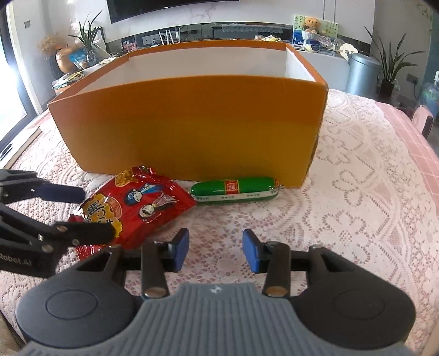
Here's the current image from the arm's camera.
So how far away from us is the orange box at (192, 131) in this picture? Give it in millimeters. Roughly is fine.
173 millimeters
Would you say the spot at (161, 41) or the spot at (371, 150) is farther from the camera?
the spot at (161, 41)
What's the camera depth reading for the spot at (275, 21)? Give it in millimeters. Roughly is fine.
1232 millimeters
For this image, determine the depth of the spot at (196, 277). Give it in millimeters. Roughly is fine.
154 millimeters
